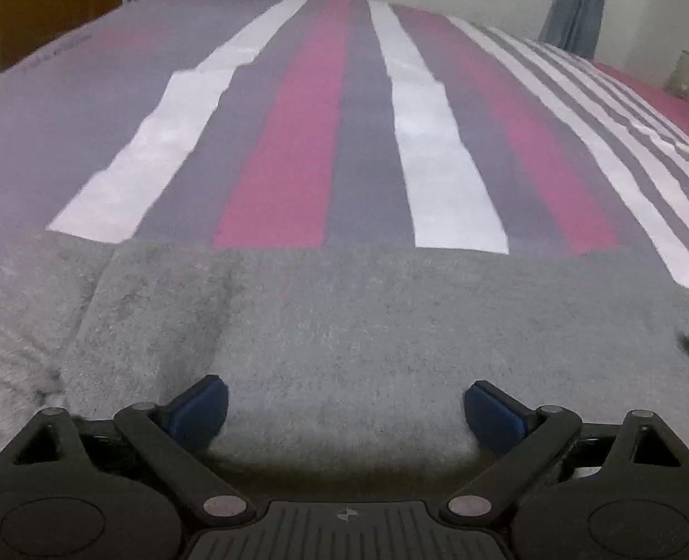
Of the surface at [578, 103] and the surface at [211, 460], which has the smaller depth?
the surface at [211, 460]
Tell me the distance from the viewpoint to the surface at [545, 350].
15.4 cm
In three-dimensional space, how far apart are the surface at [578, 103] and the surface at [425, 422]?
56.5 cm
hey which is further back, the surface at [460, 285] or the surface at [516, 368]
the surface at [460, 285]
Report the point-to-point distance between the surface at [516, 368] and the surface at [545, 350].
1.9 cm
Which object, the surface at [425, 422] or the surface at [295, 76], has more distance to the camera?
the surface at [295, 76]
